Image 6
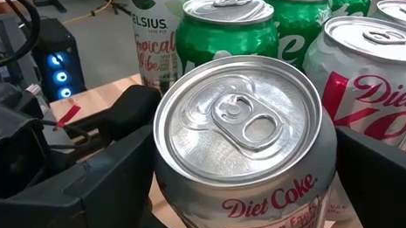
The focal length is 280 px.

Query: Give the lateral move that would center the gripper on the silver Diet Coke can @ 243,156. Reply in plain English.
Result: Roughly 0.4 centimetres left for the silver Diet Coke can @ 243,156.
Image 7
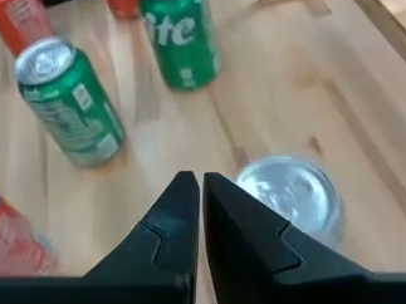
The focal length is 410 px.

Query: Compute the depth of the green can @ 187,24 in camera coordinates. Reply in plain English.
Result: Depth: 37.0 centimetres.
